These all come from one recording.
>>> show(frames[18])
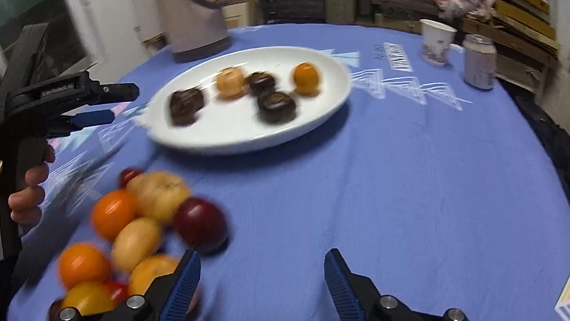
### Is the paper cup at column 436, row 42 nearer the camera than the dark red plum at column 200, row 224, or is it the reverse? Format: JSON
{"result": "dark red plum"}

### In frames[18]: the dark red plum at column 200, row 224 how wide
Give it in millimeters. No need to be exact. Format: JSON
{"result_mm": 40}

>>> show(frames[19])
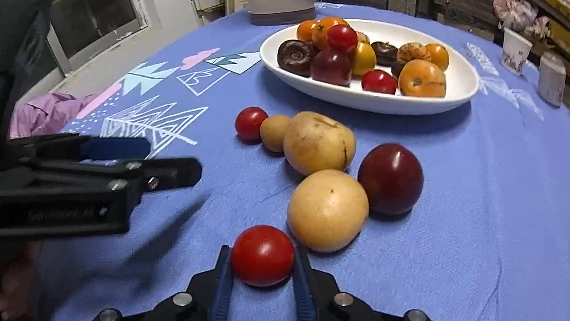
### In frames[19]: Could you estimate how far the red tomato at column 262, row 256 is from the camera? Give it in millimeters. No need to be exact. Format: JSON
{"result_mm": 106}

